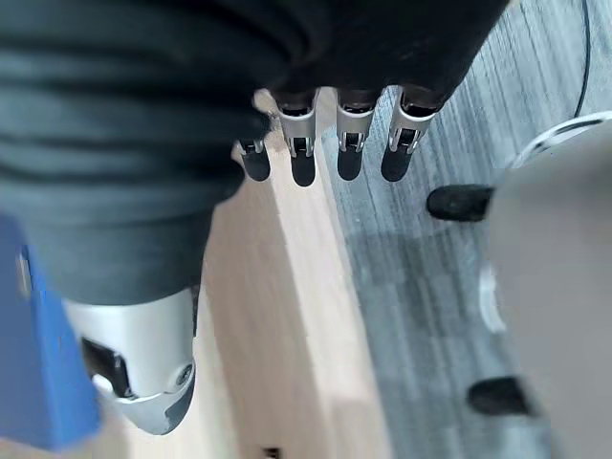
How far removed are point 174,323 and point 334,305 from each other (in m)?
0.56

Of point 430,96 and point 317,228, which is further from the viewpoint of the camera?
point 317,228

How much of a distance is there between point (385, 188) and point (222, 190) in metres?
0.61

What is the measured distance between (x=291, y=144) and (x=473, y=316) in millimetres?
577

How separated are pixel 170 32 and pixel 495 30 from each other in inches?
29.05

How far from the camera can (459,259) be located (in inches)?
23.04

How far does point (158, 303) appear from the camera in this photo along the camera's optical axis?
0.210ft

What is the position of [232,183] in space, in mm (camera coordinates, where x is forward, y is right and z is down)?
(68, -13, -14)

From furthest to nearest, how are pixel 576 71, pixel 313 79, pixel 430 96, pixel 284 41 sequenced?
pixel 576 71, pixel 430 96, pixel 313 79, pixel 284 41

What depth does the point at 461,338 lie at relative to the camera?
1.934 feet

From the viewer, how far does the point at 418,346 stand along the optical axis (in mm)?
619

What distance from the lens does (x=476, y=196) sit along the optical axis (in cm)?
53.8

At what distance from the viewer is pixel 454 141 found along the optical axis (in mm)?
579

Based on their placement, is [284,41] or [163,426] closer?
[284,41]

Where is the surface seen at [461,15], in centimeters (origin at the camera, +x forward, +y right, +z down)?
(6.0, 3.4, -4.6)

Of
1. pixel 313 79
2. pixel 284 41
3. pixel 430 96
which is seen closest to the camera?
pixel 284 41

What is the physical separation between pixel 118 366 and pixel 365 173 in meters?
0.63

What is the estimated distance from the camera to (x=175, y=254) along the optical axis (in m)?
0.06

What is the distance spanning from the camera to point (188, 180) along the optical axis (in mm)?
56

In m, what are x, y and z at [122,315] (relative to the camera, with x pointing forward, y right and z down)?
(0.062, -0.035, 0.014)

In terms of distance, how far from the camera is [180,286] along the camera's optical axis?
6.8 centimetres

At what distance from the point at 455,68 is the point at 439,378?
0.67 meters
